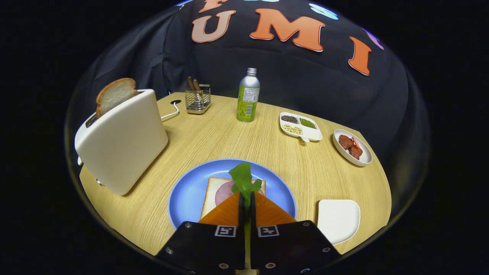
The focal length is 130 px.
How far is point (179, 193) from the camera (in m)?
0.166
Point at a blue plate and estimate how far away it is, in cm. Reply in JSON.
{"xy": [187, 195], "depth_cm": 17.5}
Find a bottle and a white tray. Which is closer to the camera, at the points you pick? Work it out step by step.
Bottle: at (248, 93), depth ≈ 34.2 cm
White tray: at (311, 134), depth ≈ 38.4 cm
Compare the depths: 34.2 < 38.4
Answer: bottle
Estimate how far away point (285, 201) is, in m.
0.182
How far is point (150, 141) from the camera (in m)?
0.201
